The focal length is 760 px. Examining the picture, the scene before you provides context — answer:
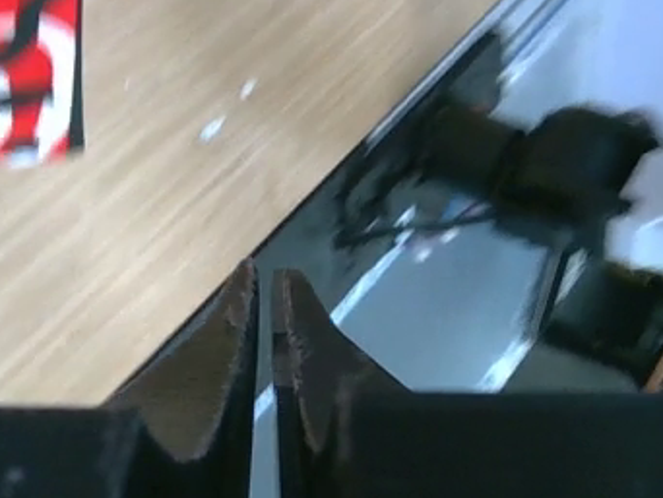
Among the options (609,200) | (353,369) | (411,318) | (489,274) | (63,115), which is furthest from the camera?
(489,274)

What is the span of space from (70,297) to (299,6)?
178mm

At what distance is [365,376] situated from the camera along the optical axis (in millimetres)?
88

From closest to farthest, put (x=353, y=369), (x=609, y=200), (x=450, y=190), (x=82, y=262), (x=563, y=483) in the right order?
(x=563, y=483), (x=353, y=369), (x=82, y=262), (x=609, y=200), (x=450, y=190)

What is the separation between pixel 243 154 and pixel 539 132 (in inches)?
7.53

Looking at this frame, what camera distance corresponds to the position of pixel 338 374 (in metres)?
0.088

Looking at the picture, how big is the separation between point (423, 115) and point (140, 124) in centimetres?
24.0

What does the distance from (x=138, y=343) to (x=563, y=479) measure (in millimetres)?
372

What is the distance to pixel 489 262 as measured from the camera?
77.4cm

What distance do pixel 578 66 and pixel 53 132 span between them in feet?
1.971

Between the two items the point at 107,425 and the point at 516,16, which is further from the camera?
the point at 516,16

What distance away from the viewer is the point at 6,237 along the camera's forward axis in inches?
11.45

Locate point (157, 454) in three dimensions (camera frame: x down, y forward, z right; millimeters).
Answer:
(12, 44, -10)

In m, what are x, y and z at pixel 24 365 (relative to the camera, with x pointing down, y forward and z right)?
(0.051, 0.330, -0.134)

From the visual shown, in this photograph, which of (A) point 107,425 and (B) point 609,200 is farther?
(B) point 609,200

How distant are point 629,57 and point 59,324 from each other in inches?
25.43

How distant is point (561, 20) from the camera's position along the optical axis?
0.654m

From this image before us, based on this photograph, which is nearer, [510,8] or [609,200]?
[609,200]

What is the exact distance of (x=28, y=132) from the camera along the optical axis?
25.9cm

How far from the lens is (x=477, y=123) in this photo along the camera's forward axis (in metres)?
0.500

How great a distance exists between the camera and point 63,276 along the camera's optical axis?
0.325 metres

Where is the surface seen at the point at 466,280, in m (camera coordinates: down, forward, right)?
(0.028, 0.739, 0.127)

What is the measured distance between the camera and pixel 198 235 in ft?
1.271
